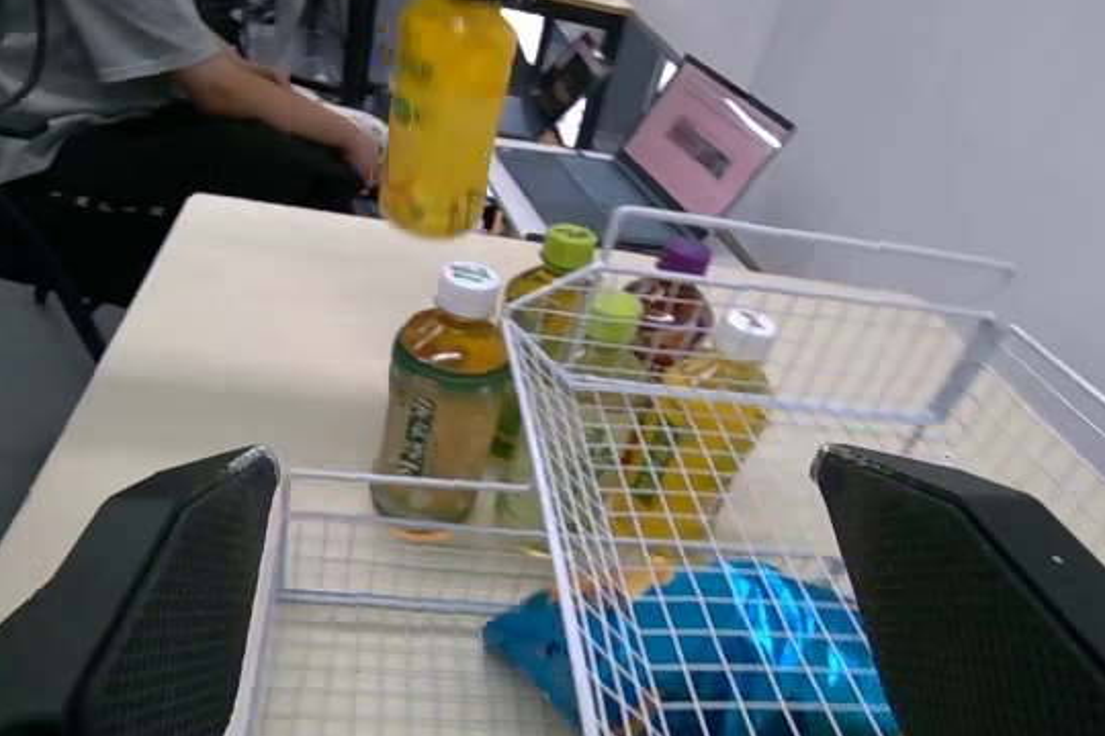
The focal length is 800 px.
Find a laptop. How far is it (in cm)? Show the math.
Position in the image: (702, 142)
Opposite edges: (538, 215), (767, 107)
Size in pixels = √((767 - 538)² + (215 - 107)²) = 253 px
Real size ≈ 34.9 cm
Depth = focal length · real size / size in pixels = 800 · 34.9 / 253 = 110.4 cm
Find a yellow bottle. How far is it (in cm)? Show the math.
Position in the image: (457, 43)
Opposite edges: (391, 106), (498, 124)
Size in pixels = √((498 - 391)² + (124 - 106)²) = 109 px
Real size ≈ 5.4 cm
Depth = focal length · real size / size in pixels = 800 · 5.4 / 109 = 39.6 cm
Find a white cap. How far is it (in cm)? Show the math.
Position in the image: (467, 285)
Opposite edges: (437, 284), (500, 296)
Size in pixels = √((500 - 437)² + (296 - 284)²) = 64 px
Real size ≈ 2.9 cm
Depth = focal length · real size / size in pixels = 800 · 2.9 / 64 = 36.2 cm
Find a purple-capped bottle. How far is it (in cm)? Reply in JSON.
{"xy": [676, 326], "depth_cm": 37.6}
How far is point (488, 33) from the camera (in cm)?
36.4
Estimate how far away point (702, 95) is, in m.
1.20
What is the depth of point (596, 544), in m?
0.24
